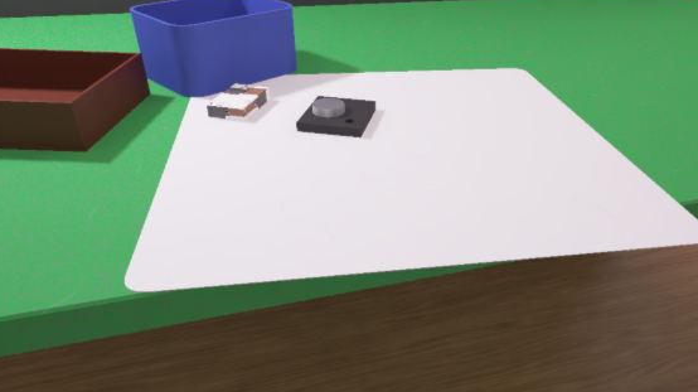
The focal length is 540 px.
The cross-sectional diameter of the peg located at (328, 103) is 3 centimetres.
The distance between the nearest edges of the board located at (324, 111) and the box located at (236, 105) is 5 centimetres.
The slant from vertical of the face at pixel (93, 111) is 0°.
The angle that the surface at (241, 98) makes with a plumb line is 89°.
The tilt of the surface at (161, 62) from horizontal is 90°.
